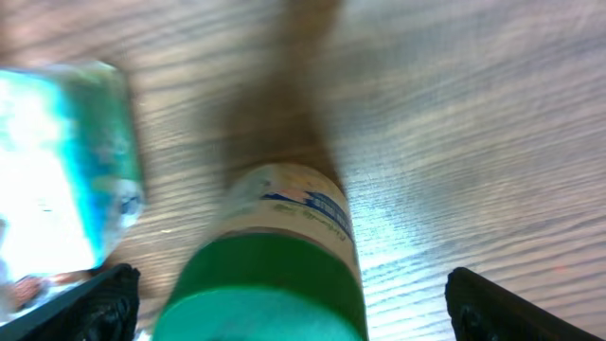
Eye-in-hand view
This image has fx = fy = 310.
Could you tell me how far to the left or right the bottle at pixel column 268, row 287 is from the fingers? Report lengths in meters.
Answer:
left: 0.007 meters
